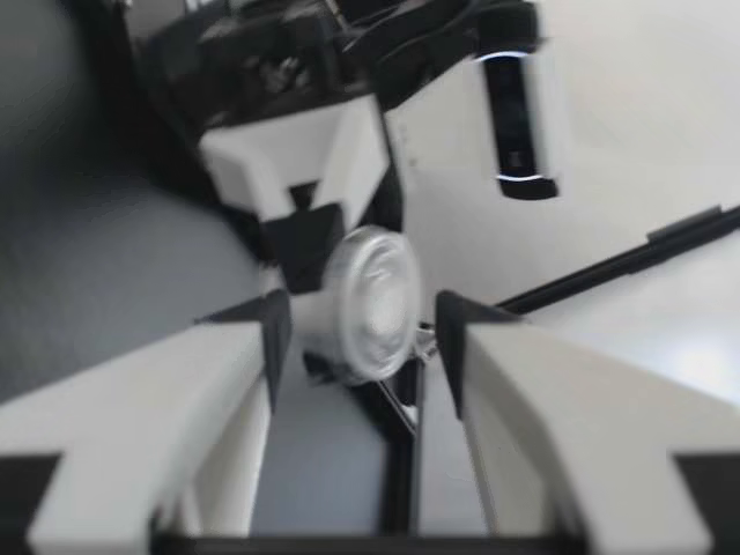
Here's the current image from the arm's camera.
range to the spot at pixel 695,242: 79.8 cm
